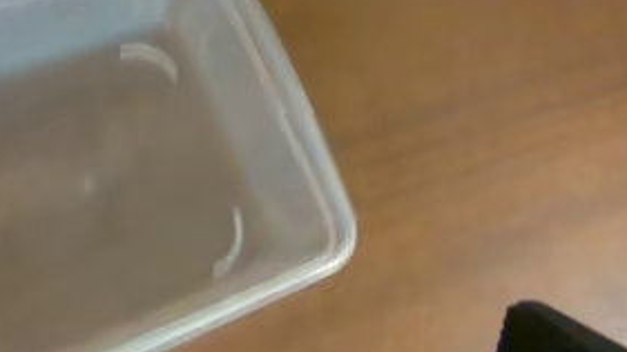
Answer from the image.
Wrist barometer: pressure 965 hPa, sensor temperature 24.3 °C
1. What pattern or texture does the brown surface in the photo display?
The brown surface displays a streaked, wood-grain-like pattern.
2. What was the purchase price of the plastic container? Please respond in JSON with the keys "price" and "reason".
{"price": null, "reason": "The price cannot be determined from the photo."}
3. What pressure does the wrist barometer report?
The wrist barometer reports a pressure of 965 hPa.
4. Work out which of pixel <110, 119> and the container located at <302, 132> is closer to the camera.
the container located at <302, 132>
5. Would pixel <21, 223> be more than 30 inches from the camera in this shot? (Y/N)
N
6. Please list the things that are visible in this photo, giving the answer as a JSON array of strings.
["translucent plastic container", "brown wood-like surface", "black object at the lower right edge"]
